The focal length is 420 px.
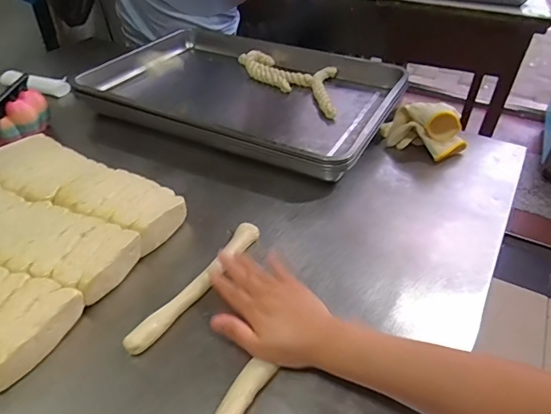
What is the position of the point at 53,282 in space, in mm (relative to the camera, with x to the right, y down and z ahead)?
(-246, 84, 484)

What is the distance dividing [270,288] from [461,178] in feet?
1.299

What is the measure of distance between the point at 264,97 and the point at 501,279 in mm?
941

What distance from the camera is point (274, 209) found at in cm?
63.1

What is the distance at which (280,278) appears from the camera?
48.9 cm

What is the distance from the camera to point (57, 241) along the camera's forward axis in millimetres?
526

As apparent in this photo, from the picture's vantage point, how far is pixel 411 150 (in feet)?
2.424

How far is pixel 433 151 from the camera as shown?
27.98 inches

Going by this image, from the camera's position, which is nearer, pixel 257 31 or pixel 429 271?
pixel 429 271

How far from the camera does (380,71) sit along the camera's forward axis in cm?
89.6

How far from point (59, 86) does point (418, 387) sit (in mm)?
926

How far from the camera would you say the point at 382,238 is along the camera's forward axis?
2.020 feet

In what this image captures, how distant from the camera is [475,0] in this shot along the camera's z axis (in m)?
1.025

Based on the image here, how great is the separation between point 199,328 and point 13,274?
0.218 metres

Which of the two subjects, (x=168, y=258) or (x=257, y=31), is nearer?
(x=168, y=258)

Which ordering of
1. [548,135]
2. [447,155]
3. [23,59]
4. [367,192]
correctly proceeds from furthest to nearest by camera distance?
[548,135] → [23,59] → [447,155] → [367,192]

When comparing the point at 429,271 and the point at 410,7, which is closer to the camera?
the point at 429,271

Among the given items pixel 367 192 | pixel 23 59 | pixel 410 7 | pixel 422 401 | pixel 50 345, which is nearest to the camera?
pixel 422 401

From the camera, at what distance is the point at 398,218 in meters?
0.626

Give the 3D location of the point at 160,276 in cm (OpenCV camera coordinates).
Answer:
(-14.4, 8.7, 54.0)

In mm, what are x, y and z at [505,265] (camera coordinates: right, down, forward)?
(746, 190, 1332)

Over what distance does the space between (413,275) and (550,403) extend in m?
0.260

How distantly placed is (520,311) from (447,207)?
852 millimetres
